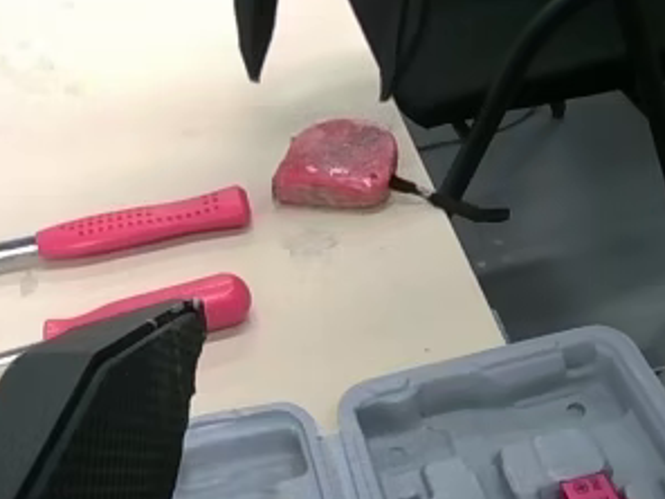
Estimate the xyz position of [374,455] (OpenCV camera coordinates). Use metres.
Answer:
(0.015, 0.075, 0.321)

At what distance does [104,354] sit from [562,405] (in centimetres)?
27.1

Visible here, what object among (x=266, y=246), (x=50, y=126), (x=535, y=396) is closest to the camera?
(x=535, y=396)

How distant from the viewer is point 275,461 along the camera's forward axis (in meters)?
0.32

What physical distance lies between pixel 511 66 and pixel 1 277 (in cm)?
66.4

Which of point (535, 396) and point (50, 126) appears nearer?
point (535, 396)

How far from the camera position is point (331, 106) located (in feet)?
1.67

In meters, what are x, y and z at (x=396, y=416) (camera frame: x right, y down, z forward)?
(0.024, 0.062, 0.326)

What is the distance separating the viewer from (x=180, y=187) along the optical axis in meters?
0.47

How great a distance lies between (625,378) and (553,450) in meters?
0.04

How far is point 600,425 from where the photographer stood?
318mm

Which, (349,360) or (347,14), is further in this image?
(347,14)

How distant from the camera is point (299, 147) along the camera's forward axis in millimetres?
462

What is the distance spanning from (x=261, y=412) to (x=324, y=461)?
3.0 centimetres

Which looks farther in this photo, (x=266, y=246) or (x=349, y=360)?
(x=266, y=246)

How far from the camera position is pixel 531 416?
32.3 centimetres

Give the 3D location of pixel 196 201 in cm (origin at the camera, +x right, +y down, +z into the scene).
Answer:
(-6.5, -2.3, 43.6)

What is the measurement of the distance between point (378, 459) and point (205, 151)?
23.2cm

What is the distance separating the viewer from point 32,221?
0.46 meters

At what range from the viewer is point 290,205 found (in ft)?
1.47

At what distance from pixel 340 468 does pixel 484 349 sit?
0.273 feet

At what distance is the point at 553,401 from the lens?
0.33 metres

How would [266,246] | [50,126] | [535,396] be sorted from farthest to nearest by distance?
1. [50,126]
2. [266,246]
3. [535,396]
